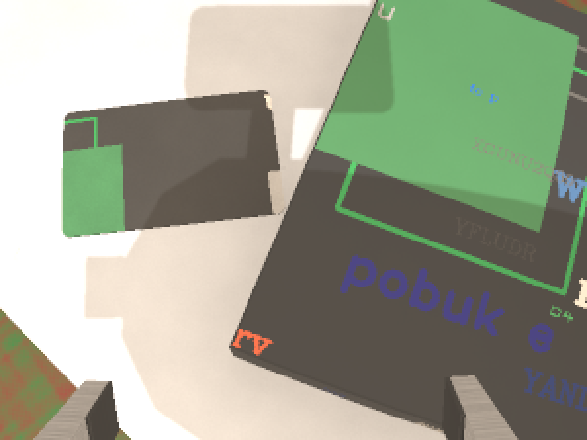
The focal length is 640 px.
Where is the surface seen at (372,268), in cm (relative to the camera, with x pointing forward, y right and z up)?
(21.0, 2.6, -1.6)

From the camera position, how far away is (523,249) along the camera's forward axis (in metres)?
0.214

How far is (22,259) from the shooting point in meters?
0.231

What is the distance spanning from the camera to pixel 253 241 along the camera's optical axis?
9.31 inches

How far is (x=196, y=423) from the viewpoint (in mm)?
214

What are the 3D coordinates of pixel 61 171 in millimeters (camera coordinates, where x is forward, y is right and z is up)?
(244, -92, 19)

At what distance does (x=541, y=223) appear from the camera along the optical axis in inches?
8.55

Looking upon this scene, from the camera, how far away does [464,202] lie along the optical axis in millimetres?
219

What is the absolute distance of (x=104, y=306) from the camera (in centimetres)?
22.6

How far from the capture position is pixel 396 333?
0.203 metres

